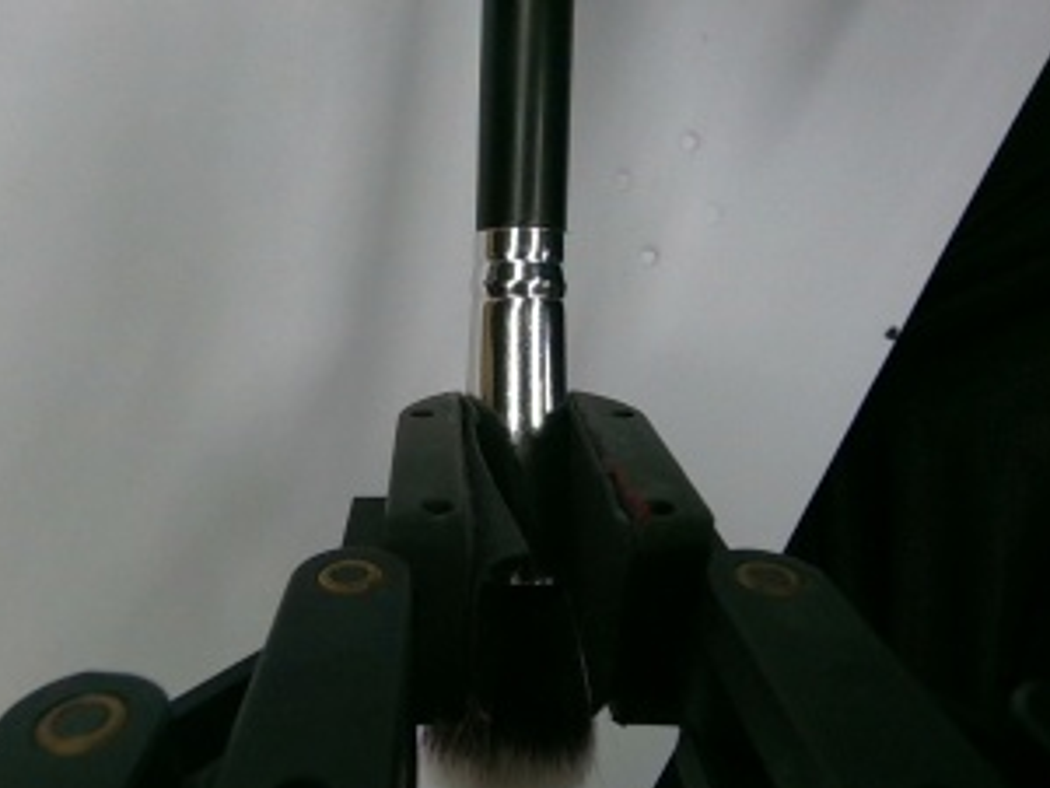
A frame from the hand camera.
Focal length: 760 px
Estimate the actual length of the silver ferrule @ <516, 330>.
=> 2.5 centimeters.
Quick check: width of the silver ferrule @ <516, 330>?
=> 1.0 centimeters.
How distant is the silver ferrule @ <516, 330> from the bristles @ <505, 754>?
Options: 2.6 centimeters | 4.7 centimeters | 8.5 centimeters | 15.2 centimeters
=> 4.7 centimeters
